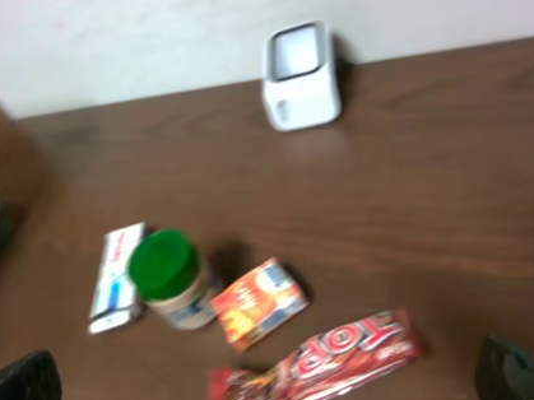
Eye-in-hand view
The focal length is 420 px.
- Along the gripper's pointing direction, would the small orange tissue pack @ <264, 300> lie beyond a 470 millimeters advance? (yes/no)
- No.
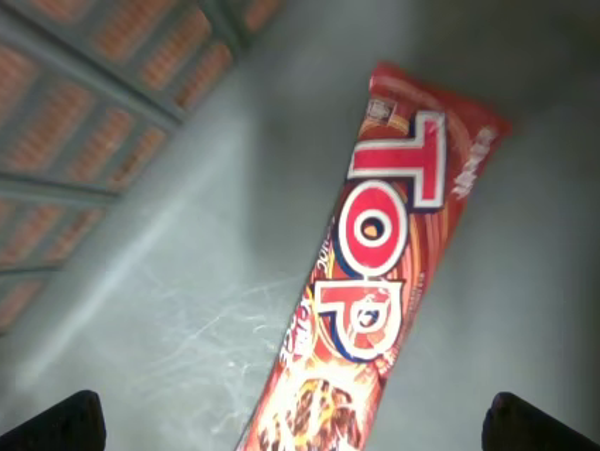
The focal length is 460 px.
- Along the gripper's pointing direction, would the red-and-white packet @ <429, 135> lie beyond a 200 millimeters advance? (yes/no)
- No.
